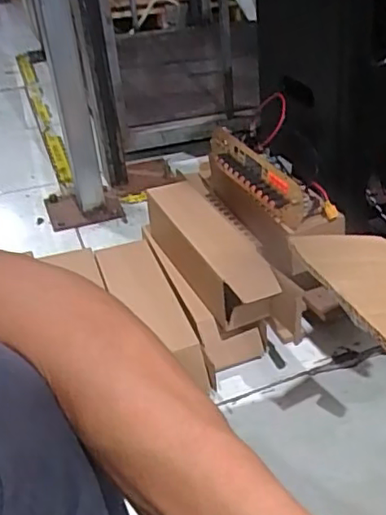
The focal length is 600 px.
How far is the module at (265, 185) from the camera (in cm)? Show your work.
Endpoints: (210, 141), (321, 220)
Physical span ~ 21.6 cm
Span in the image = sqrt((321 - 210)**2 + (220 - 141)**2) = 136 px
Distance from the camera = focal length * physical span / span in the image = 600 * 21.6 / 136 = 95.3 cm
